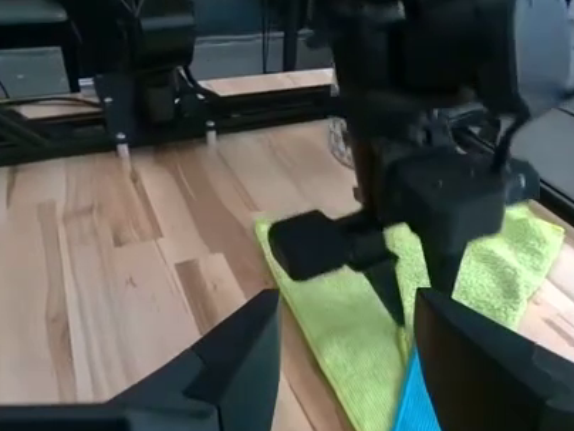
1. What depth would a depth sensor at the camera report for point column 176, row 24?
~50 centimeters.
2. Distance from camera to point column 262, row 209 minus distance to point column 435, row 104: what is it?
~23 centimeters.
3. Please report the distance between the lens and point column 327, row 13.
~28 centimeters.
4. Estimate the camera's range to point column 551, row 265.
~44 centimeters.
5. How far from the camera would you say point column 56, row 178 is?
~52 centimeters.
